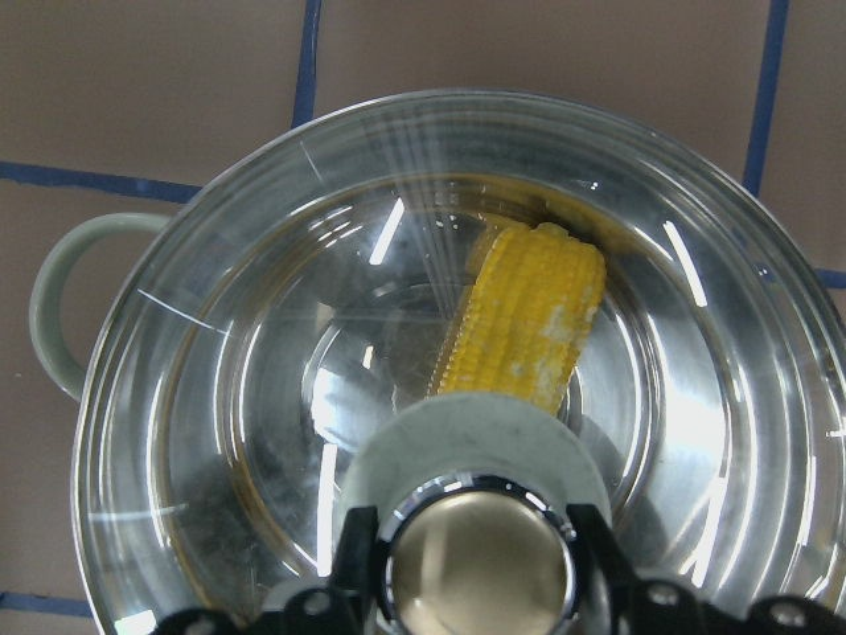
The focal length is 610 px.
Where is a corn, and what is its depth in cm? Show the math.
Location: (529, 318)
Endpoints: (466, 297), (584, 344)
Size in the image = sqrt((584 - 466)^2 + (344 - 297)^2) = 127 px
Real size: about 5.2 cm
Depth = focal length * real size / size in the image = 610 * 5.2 / 127 = 25.0 cm
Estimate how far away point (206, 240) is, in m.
0.198
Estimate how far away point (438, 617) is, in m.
0.142
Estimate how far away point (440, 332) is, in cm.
30.0
